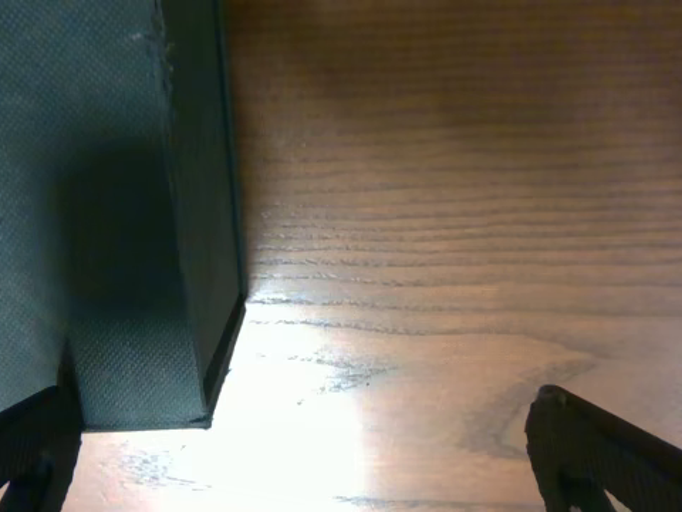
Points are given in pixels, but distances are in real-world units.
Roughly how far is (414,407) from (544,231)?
0.086m

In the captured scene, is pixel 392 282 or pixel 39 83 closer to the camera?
pixel 39 83

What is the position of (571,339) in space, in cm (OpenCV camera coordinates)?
(9.1, 3.3, 19.1)

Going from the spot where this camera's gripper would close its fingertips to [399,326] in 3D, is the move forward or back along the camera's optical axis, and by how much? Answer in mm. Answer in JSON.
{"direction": "forward", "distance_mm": 89}

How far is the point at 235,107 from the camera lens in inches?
6.28

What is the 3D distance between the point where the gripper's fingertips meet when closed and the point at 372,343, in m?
0.092

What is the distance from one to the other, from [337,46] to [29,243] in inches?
4.61

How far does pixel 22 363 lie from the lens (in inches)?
3.56

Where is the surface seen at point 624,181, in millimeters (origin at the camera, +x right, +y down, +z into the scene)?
(103, -27, 177)

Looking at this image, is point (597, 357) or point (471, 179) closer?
point (471, 179)

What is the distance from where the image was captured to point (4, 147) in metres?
0.080

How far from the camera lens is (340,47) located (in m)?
0.158

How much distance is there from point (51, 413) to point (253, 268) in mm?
98

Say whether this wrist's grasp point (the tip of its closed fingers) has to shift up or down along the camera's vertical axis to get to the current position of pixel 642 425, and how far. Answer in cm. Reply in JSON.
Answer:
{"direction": "down", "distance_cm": 3.6}

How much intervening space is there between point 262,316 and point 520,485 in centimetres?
13.4

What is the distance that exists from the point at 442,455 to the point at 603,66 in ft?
0.527

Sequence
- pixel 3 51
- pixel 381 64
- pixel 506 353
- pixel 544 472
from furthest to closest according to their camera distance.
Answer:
pixel 506 353, pixel 381 64, pixel 544 472, pixel 3 51

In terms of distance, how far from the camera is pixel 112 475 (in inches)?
7.39

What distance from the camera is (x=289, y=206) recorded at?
16.9 cm

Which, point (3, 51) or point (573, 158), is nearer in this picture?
point (3, 51)

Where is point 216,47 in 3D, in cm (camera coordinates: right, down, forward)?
(-4.1, -6.8, 14.6)

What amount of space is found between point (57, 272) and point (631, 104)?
7.43 inches

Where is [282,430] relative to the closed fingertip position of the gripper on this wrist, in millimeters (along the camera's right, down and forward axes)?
(-16, 37, 94)

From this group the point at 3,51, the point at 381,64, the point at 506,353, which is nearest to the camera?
the point at 3,51

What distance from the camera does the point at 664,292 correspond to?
0.620 feet

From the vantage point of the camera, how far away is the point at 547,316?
18.7cm

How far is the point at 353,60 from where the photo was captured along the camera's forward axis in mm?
160
